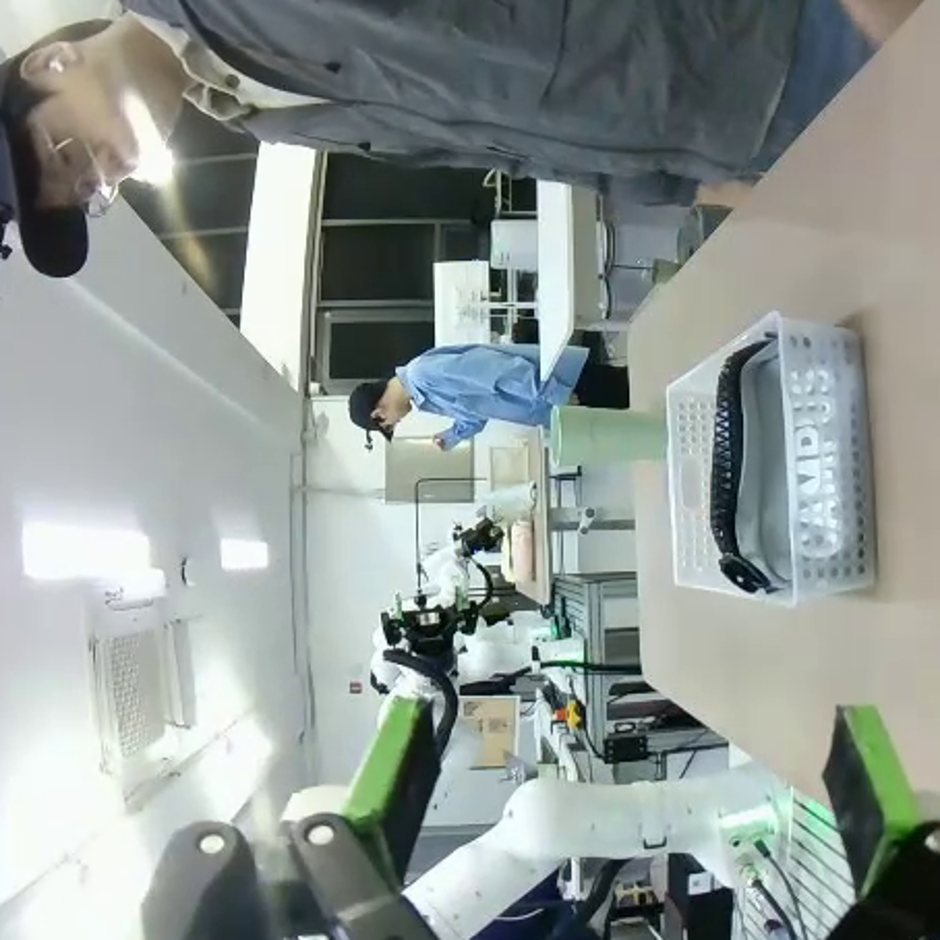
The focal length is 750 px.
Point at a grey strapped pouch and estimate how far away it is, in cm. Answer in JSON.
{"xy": [762, 473], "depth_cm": 54.3}
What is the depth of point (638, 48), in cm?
55.4
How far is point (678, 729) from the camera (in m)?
2.223
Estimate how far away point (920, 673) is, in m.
0.514
